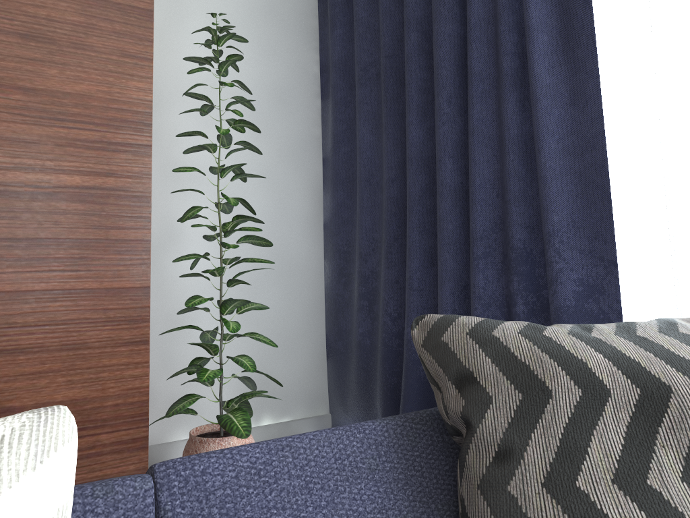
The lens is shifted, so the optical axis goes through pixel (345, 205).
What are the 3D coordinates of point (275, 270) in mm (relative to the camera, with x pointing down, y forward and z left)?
(315, 2922, 342)

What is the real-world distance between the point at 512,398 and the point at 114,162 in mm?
1177

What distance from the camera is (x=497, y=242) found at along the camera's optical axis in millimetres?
2126

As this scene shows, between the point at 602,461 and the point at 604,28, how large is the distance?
5.11ft

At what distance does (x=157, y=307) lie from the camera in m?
2.59

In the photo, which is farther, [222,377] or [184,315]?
[184,315]

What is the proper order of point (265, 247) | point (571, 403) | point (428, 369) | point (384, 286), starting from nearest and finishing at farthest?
point (571, 403) → point (428, 369) → point (384, 286) → point (265, 247)

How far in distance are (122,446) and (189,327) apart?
0.72m

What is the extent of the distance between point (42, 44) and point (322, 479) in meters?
1.27

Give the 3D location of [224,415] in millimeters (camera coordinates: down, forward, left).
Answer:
(717, 2034, 411)

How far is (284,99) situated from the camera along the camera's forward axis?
3049mm

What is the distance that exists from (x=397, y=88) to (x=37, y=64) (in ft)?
5.08

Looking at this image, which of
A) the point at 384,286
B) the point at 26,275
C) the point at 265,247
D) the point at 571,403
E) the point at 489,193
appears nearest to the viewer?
the point at 571,403

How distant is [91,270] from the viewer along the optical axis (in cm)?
149

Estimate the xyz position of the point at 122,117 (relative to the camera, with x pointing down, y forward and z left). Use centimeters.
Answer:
(-23, 157, 59)

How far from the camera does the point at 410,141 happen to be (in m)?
2.47

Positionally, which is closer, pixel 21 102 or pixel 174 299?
pixel 21 102

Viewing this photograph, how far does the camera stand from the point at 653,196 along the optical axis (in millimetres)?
1761

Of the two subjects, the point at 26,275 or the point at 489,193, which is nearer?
the point at 26,275

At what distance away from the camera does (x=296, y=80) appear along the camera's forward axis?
310 centimetres

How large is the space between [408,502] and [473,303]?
1.40 meters

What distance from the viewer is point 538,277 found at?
202cm

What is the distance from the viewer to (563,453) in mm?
735
